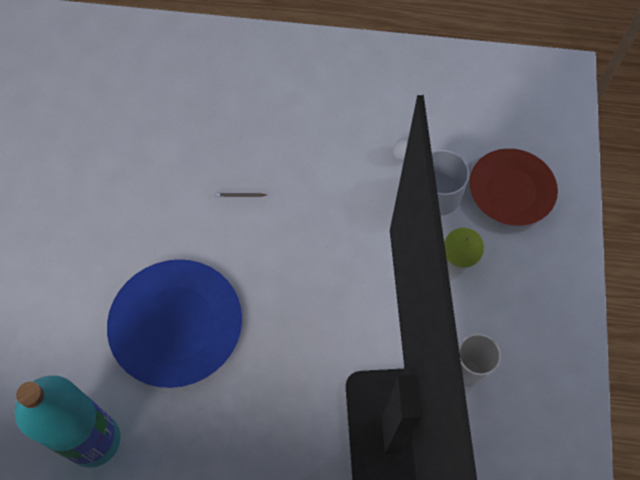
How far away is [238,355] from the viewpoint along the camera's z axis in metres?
1.306

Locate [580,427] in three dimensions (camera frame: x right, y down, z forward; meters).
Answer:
(0.424, 0.305, 1.259)

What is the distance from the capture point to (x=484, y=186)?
1438 mm

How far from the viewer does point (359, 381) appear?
4.195ft

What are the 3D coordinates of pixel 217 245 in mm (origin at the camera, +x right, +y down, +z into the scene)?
(-184, 10, 1391)

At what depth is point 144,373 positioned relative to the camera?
1.279 metres

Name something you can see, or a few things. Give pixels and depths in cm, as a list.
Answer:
- bottle (66,421): 101.5 cm
- cup (478,358): 127.7 cm

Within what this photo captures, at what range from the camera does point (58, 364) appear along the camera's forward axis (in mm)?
1298

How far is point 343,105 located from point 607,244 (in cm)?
100.2

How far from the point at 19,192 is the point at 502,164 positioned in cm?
90.3

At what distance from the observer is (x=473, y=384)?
4.169 ft

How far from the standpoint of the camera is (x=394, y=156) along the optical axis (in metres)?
1.472

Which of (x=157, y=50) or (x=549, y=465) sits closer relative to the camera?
(x=549, y=465)

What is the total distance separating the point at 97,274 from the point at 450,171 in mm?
666

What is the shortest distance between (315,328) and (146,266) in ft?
1.055

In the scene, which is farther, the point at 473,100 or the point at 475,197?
the point at 473,100

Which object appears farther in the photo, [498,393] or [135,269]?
[135,269]

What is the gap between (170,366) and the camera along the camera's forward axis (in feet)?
4.230
